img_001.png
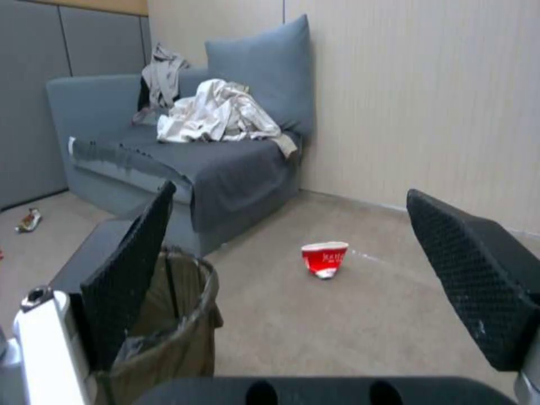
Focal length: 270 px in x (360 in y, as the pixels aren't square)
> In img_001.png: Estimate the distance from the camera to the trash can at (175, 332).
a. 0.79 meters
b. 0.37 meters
b
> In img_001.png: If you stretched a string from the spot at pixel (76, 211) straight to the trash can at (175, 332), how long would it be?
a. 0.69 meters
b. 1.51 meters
b
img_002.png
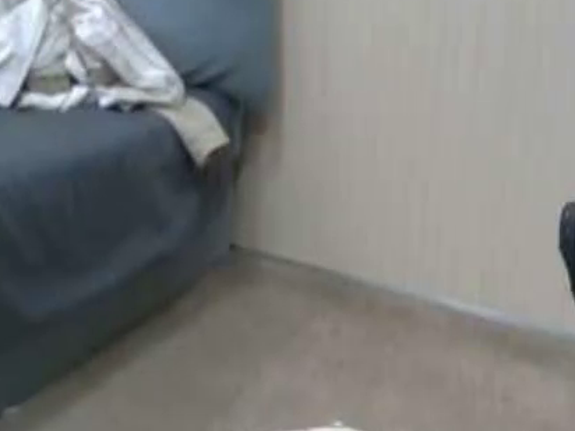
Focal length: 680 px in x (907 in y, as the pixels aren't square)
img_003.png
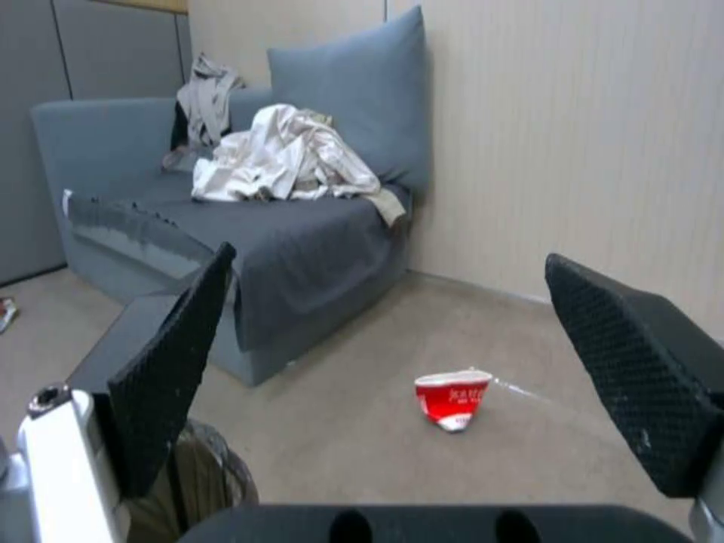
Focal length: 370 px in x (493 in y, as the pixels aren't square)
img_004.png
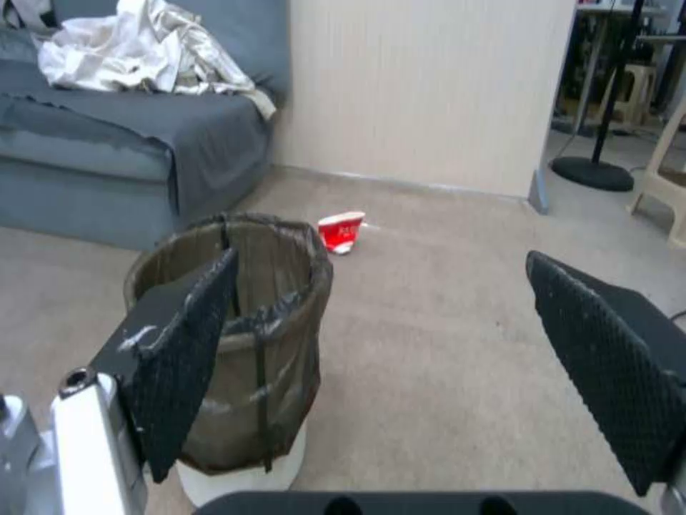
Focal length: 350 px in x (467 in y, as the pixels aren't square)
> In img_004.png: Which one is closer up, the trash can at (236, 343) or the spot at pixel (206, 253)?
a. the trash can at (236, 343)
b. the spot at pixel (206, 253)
a
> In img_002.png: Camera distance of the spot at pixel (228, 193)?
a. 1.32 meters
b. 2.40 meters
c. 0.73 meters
a
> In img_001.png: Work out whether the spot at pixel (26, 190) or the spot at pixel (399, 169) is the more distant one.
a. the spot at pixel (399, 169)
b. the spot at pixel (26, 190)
b
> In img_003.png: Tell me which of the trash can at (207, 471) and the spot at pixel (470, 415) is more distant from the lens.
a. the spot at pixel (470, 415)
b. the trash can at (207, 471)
a
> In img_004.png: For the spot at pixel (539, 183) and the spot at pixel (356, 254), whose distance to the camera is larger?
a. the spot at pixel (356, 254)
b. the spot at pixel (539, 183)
b
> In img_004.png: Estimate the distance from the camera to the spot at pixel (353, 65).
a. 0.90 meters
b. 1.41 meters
b
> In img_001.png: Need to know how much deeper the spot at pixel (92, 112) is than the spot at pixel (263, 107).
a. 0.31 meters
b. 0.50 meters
a
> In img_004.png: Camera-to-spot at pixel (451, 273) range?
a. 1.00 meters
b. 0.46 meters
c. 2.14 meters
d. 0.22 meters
a
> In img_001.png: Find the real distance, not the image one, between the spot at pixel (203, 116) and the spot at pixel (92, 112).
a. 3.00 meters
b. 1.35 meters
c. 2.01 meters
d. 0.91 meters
d
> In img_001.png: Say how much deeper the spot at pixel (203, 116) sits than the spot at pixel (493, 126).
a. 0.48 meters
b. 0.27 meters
b
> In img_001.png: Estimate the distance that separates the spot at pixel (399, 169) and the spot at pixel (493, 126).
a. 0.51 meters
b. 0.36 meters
b
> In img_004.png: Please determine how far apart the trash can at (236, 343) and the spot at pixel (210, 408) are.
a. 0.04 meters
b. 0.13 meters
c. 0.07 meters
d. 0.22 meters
c
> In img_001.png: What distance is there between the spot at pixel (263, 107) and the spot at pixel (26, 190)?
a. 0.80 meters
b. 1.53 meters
b
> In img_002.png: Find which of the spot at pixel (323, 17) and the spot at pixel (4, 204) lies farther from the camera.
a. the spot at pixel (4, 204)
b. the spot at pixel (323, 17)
b
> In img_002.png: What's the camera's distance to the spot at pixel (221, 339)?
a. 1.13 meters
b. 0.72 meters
a
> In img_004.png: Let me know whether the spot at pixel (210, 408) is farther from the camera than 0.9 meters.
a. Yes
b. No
b
